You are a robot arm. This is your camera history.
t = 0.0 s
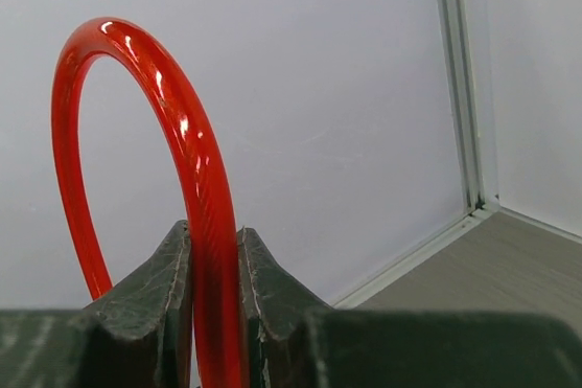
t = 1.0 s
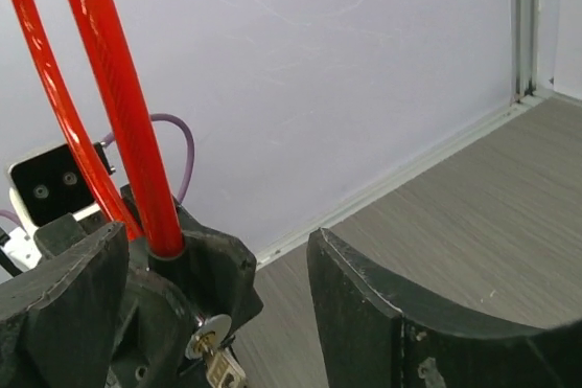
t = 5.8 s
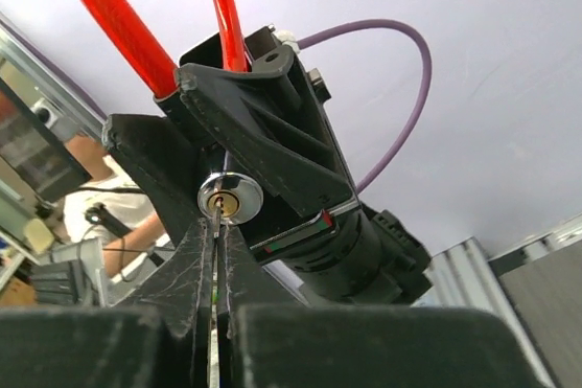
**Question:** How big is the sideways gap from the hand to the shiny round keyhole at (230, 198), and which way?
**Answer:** 0.005 metres to the right

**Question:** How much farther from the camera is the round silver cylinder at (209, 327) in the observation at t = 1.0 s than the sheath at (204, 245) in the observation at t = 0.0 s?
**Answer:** 0.062 metres

